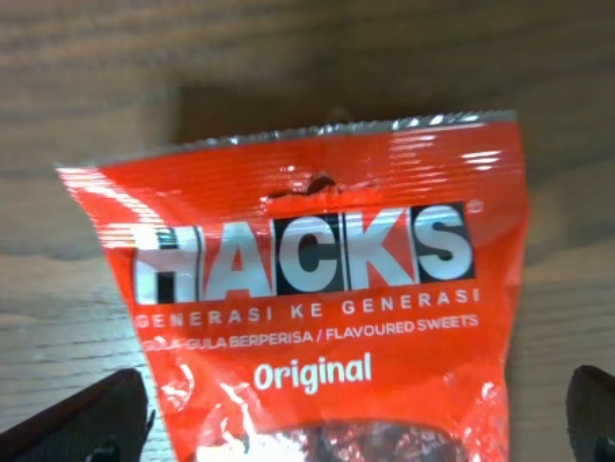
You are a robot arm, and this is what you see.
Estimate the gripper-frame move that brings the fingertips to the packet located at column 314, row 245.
0.9 centimeters to the left, 2.3 centimeters up, 3.1 centimeters forward
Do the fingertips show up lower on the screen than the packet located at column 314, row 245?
yes
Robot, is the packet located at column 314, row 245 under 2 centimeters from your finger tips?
no
